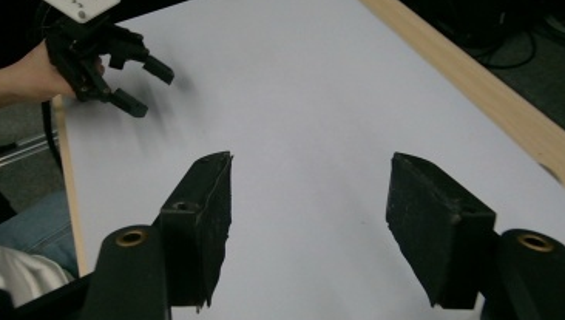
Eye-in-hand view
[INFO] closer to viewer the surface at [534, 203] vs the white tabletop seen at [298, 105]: the surface at [534, 203]
